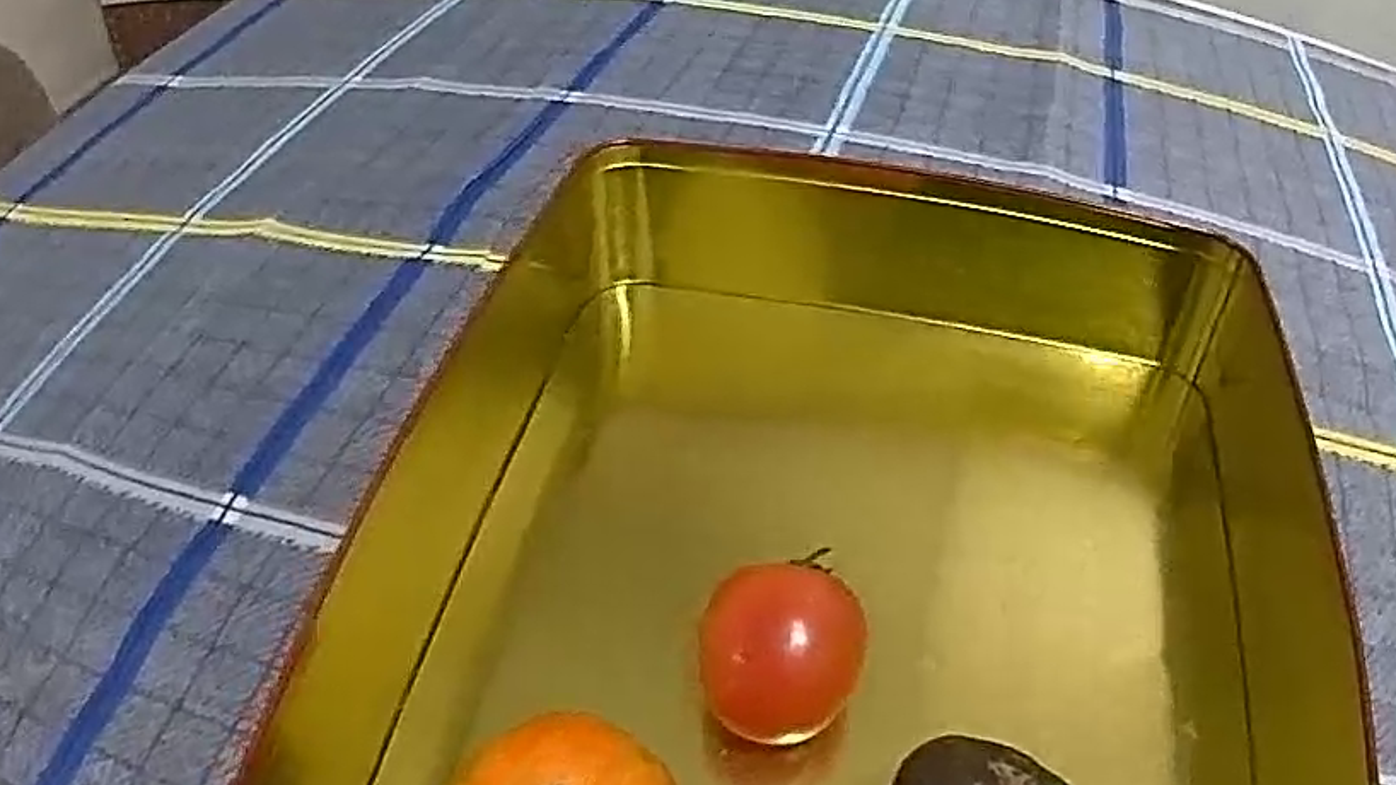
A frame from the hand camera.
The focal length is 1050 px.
teleop here, will the red tomato @ column 782, row 649 fit between the pads at 5 centimetres open? Reply YES or NO.
Answer:
YES
How much distance lies between the red tomato @ column 782, row 649 and the gold tin @ column 1280, row 408, point to point?
Answer:
12.4 centimetres
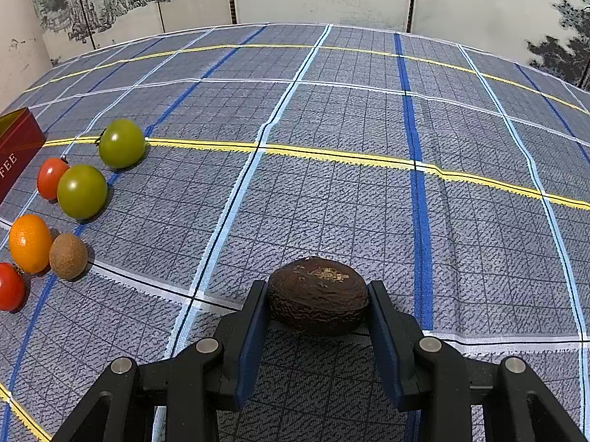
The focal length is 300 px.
teleop here, will the wrinkled dark-brown fruit @ column 317, row 295 fit between the pads at 6.7 centimetres open? Reply YES or NO.
Answer:
YES
How much distance lies between the blue plaid tablecloth @ column 463, row 224 and the wrinkled dark-brown fruit @ column 317, row 295, point to point?
Answer:
9.9 centimetres
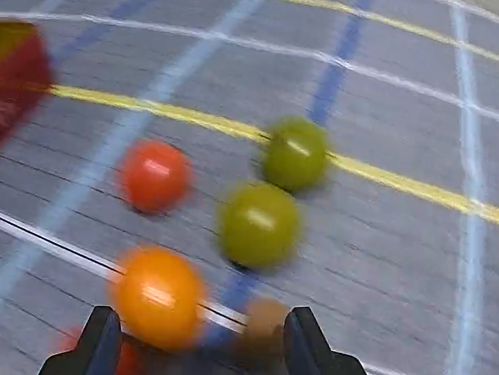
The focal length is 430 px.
teleop here, will the orange tomato @ column 160, row 297 fit between the pads at 2 centimetres open? Reply YES or NO.
Answer:
NO
